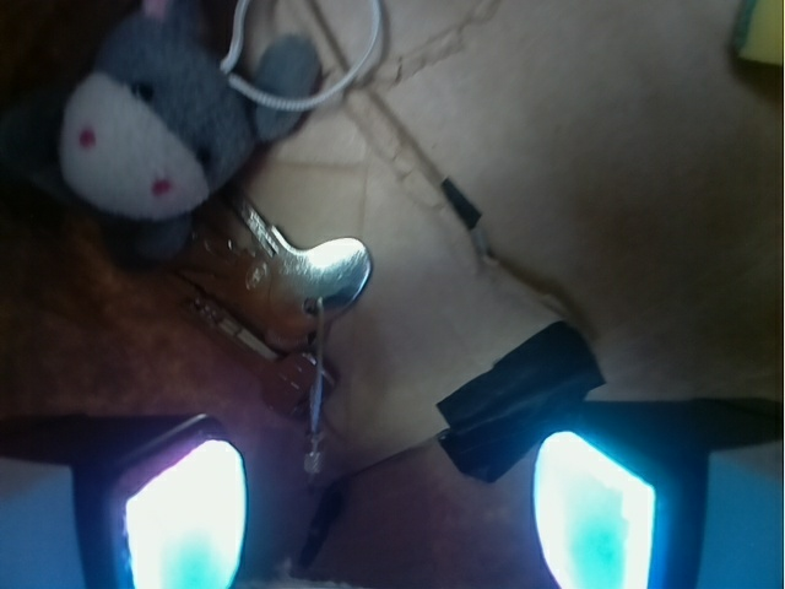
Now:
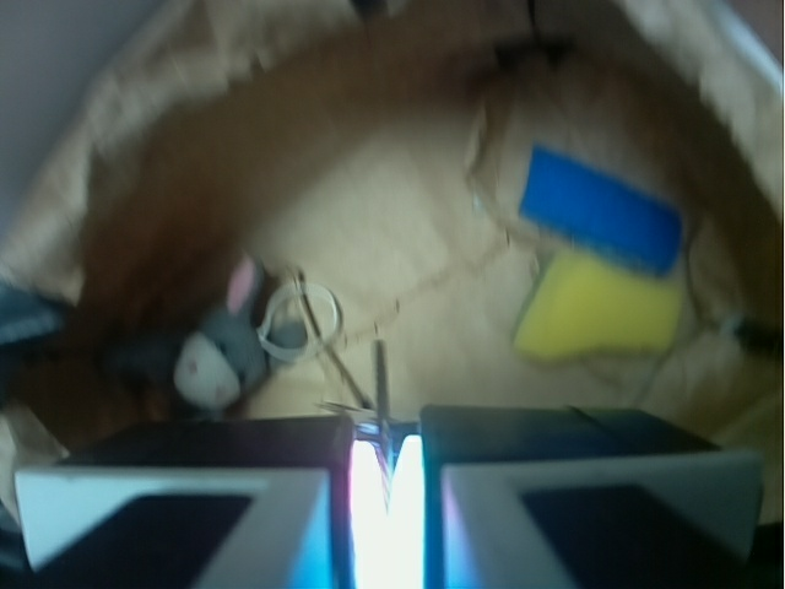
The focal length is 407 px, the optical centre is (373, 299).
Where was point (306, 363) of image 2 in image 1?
[324, 118]
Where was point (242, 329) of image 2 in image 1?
[182, 51]
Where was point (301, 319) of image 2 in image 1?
[305, 34]
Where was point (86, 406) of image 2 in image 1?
out of view
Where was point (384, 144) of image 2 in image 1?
out of view
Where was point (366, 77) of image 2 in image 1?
out of view
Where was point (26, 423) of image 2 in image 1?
out of view
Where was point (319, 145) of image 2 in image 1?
out of view
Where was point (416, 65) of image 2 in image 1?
out of view
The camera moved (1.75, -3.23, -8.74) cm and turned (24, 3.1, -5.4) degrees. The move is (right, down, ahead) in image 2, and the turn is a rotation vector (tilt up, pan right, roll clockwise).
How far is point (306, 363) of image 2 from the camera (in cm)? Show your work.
Match in image 1: (324, 118)
Lens distortion: small
Corrected for the turn = (324, 118) rotated by (-24, -3.1, 5.4) degrees = (315, 294)
Shift in y = 294 − 363 = -69 px
Pixels from centre = 294 − 299 = -5 px
Depth = (focal length × move down − pixels from centre × move ahead) ÷ shift = (407 × (-3.23) − (-5) × (-8.74)) ÷ (-69) = (-1314.61 − 43.7) ÷ (-69) = -1358.31 ÷ (-69) = 19.7 cm
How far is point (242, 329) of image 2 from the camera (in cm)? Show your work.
Match in image 1: (182, 51)
Lens distortion: too large to triangulate
Depth by eye ≈ 18.0 cm
